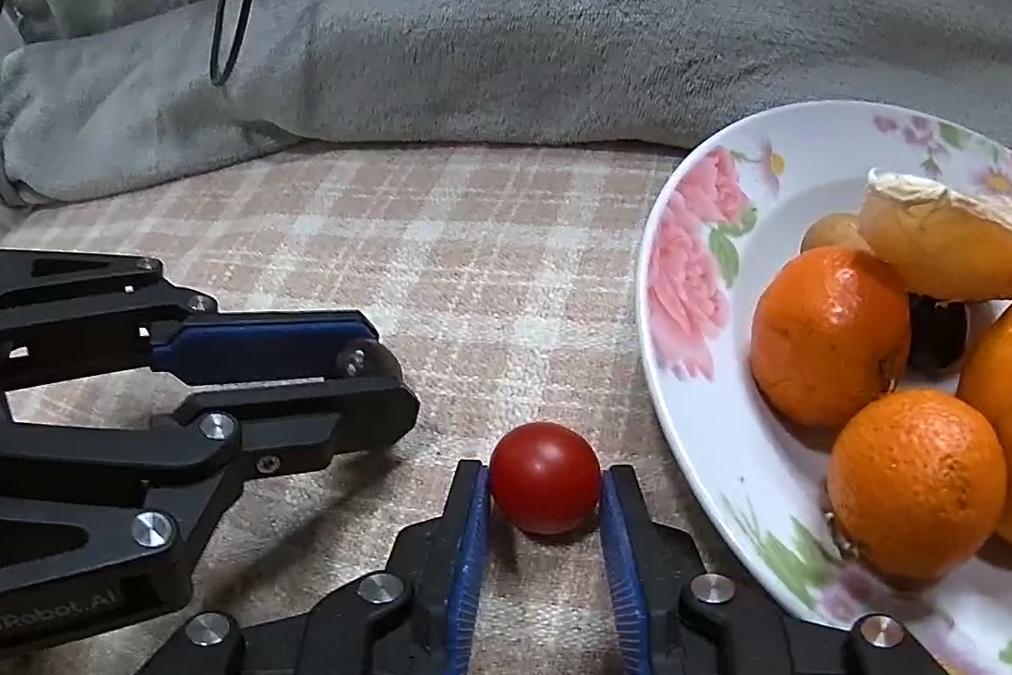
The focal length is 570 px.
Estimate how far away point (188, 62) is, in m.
0.208
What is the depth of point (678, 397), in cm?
10.5
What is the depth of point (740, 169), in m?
0.149
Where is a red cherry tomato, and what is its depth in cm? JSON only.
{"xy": [541, 468], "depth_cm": 11.0}
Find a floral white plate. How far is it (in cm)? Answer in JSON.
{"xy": [813, 160], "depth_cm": 15.5}
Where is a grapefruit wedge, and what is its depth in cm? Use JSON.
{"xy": [951, 243], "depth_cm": 8.7}
